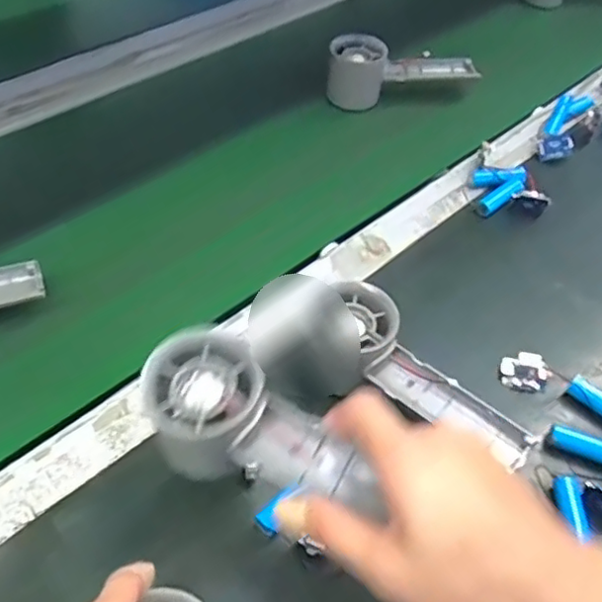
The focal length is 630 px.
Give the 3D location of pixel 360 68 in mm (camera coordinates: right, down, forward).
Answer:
(58, -227, 609)

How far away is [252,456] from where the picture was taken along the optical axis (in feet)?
0.988

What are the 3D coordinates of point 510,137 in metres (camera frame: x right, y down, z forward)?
(0.203, -0.158, 0.601)

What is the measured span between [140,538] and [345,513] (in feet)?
0.463

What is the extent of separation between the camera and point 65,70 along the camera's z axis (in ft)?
2.121

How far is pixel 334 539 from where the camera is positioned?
0.271 meters

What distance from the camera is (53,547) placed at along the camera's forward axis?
0.352m

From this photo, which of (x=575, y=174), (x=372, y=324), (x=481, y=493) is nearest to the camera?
(x=481, y=493)

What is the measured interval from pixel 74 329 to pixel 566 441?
50.6cm

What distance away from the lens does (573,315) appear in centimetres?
47.9

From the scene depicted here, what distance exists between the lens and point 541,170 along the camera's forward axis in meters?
0.581

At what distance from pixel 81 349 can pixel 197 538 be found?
383 millimetres

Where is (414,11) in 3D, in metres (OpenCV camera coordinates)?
(0.169, -0.432, 0.925)

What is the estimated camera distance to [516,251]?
1.663 ft

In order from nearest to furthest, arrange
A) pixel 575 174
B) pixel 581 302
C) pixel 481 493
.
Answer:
pixel 481 493, pixel 581 302, pixel 575 174

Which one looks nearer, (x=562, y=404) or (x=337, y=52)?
(x=562, y=404)

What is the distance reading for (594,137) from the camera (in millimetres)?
597

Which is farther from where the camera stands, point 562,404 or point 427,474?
point 562,404

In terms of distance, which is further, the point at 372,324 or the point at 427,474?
the point at 372,324

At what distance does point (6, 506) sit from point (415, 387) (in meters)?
0.254

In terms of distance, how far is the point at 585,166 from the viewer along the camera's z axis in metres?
0.587

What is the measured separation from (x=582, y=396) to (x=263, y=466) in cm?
23.5

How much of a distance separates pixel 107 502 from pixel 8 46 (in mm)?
987
